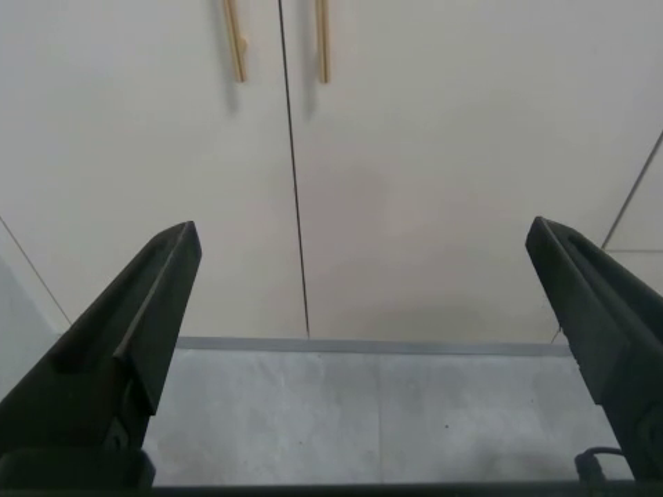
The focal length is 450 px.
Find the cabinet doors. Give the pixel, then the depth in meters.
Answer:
(293, 180), 0.526 meters

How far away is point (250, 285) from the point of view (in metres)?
0.642

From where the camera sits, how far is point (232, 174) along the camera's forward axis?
1.704 feet

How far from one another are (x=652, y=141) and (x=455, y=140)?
0.709 feet

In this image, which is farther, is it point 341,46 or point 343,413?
point 343,413

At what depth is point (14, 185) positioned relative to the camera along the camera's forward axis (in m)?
0.533

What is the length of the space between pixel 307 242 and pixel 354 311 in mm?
153

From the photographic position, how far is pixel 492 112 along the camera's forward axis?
46.6 centimetres

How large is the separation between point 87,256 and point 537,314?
65.2 cm

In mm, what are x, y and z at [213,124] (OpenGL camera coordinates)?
(-125, 131, -478)

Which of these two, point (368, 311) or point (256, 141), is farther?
point (368, 311)

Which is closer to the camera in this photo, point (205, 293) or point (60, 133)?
point (60, 133)

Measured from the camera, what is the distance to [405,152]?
49.8 cm

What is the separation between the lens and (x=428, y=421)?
0.722 m

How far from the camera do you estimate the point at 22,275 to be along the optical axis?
2.083 feet

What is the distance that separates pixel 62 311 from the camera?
686 mm

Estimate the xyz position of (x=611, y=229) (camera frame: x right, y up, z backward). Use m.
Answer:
(0.355, 0.024, -0.569)

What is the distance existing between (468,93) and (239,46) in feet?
0.741
